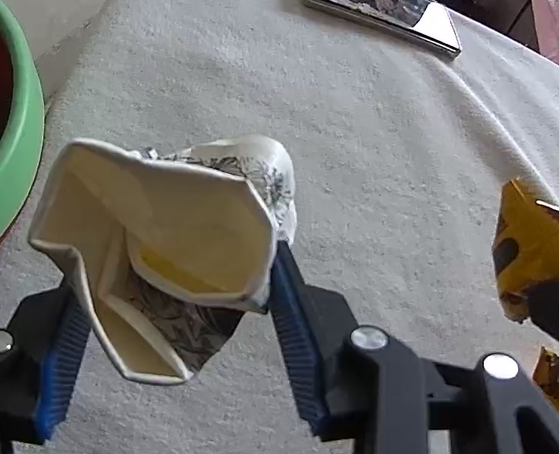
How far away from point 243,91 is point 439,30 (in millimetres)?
221

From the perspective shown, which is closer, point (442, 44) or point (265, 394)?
point (265, 394)

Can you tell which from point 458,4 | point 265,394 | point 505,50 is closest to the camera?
point 265,394

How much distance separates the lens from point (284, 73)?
29.5 cm

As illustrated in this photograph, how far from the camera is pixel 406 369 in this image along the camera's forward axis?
0.077 m

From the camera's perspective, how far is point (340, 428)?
0.074 meters

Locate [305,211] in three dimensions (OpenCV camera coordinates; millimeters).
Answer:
(14, -8, 255)

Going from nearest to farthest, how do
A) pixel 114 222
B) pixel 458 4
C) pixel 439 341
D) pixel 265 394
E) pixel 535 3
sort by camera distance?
pixel 114 222, pixel 265 394, pixel 439 341, pixel 535 3, pixel 458 4

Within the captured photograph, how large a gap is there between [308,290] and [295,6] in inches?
11.68

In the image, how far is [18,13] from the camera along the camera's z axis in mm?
507

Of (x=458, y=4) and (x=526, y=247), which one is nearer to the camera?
(x=526, y=247)

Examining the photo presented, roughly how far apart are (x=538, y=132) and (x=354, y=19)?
208mm

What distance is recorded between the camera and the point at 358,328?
88 millimetres

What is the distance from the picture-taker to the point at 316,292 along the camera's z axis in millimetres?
100

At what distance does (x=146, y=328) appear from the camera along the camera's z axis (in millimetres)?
90

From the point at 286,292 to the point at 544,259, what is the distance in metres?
0.104

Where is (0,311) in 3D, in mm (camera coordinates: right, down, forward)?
(-122, 44, 177)

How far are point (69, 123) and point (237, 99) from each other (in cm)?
10.3

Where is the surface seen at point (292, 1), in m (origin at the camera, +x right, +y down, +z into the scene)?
(0.016, -0.177, 0.333)

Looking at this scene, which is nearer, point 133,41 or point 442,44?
point 133,41

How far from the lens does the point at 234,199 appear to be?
8.8cm

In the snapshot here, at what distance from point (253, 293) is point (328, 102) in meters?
0.229

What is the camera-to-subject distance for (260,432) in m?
0.199
